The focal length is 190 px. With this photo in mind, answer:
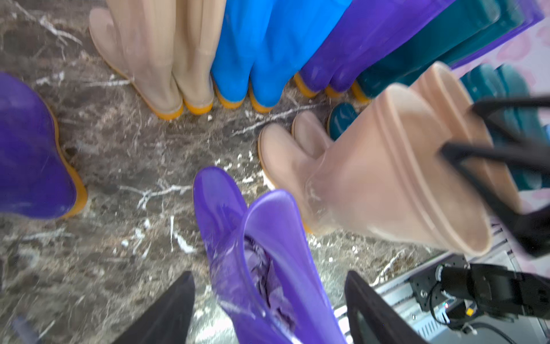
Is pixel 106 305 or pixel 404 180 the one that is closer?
pixel 404 180

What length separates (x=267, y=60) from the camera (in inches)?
13.87

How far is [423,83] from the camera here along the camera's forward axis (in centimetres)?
22.2

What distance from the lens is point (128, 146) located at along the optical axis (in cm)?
35.3

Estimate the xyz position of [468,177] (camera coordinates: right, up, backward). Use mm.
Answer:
(138, -4, -132)

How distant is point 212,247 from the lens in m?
0.305

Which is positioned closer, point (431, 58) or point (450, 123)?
point (450, 123)

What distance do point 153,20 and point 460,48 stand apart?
570mm

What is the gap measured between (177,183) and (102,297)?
190mm

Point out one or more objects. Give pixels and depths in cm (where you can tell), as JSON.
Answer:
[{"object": "upright purple boot", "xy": [221, 207], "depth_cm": 31.8}, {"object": "lone purple boot", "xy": [30, 148]}, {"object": "marble floor", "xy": [119, 155], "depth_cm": 34.5}]

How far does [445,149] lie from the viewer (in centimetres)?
14.0

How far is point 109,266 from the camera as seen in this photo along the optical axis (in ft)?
0.984

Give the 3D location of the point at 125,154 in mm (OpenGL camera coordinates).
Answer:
(-260, 29, -348)

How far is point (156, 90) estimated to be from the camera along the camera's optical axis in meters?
0.308

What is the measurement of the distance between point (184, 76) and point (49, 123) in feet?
0.736

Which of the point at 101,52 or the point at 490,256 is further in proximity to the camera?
the point at 490,256

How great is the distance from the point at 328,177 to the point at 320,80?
28.1 centimetres

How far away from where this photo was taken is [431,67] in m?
0.219
